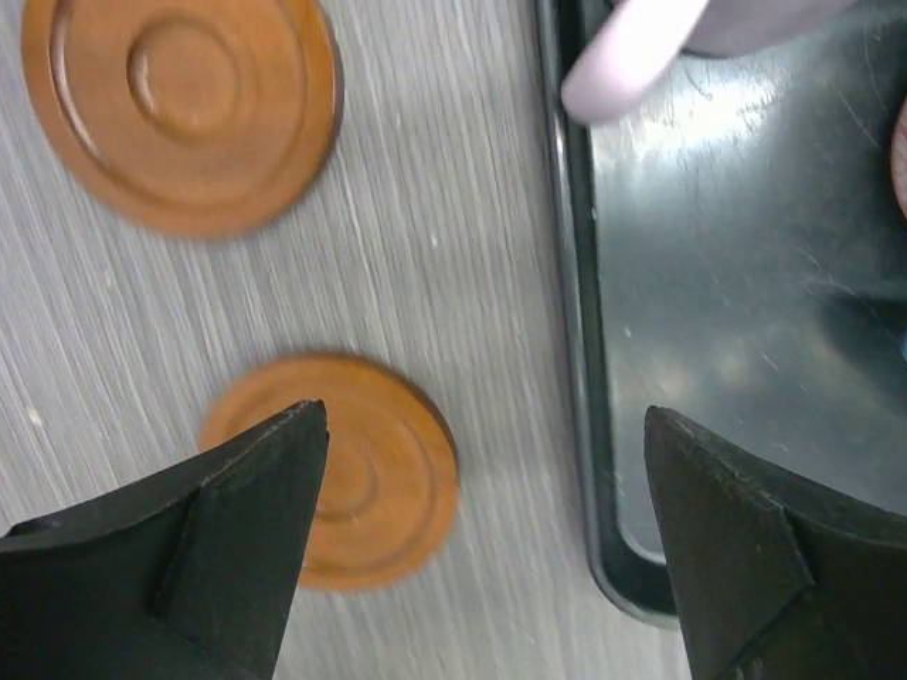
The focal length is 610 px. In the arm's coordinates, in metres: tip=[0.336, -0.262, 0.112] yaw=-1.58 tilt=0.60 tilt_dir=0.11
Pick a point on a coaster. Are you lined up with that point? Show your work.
Coaster: pixel (183, 88)
Spot straight below the gripper: (508, 325)
Error right in the image ≈ -0.114 m
Error up in the image ≈ 0.087 m
Image right, in the arm's axes = (cos(yaw), sin(yaw)) = (cos(-1.58), sin(-1.58)) = (-0.009, -1.000)
Image up, in the arm's axes = (-sin(yaw), cos(yaw)) = (1.000, -0.009)
Move = error right × image right + error up × image up = -0.114 × (-0.009, -1.000) + 0.087 × (1.000, -0.009) = (0.088, 0.113) m
Goal = tip + move = (0.336, -0.262) + (0.088, 0.113) = (0.424, -0.149) m
Length of the move = √(0.088² + 0.113²) = 0.143 m
Lined up (within 0.02 m)? 0.143 ≥ 0.02, so no
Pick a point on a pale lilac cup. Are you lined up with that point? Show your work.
Pale lilac cup: pixel (651, 29)
Spot straight below the gripper: (508, 325)
Error right in the image ≈ 0.036 m
Error up in the image ≈ 0.088 m
Image right, in the arm's axes = (cos(yaw), sin(yaw)) = (cos(-1.58), sin(-1.58)) = (-0.009, -1.000)
Image up, in the arm's axes = (-sin(yaw), cos(yaw)) = (1.000, -0.009)
Move = error right × image right + error up × image up = 0.036 × (-0.009, -1.000) + 0.088 × (1.000, -0.009) = (0.088, -0.037) m
Goal = tip + move = (0.336, -0.262) + (0.088, -0.037) = (0.424, -0.299) m
Length of the move = √(0.088² + (-0.037)²) = 0.095 m
Lined up (within 0.02 m)? 0.095 ≥ 0.02, so no
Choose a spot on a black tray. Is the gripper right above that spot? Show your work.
Black tray: pixel (751, 272)
Spot straight below the gripper: (508, 325)
Error right in the image ≈ 0.090 m
Error up in the image ≈ 0.022 m
Image right, in the arm's axes = (cos(yaw), sin(yaw)) = (cos(-1.58), sin(-1.58)) = (-0.009, -1.000)
Image up, in the arm's axes = (-sin(yaw), cos(yaw)) = (1.000, -0.009)
Move = error right × image right + error up × image up = 0.090 × (-0.009, -1.000) + 0.022 × (1.000, -0.009) = (0.021, -0.090) m
Goal = tip + move = (0.336, -0.262) + (0.021, -0.090) = (0.357, -0.352) m
Length of the move = √(0.021² + (-0.090)²) = 0.092 m
Lined up (within 0.02 m)? 0.092 ≥ 0.02, so no
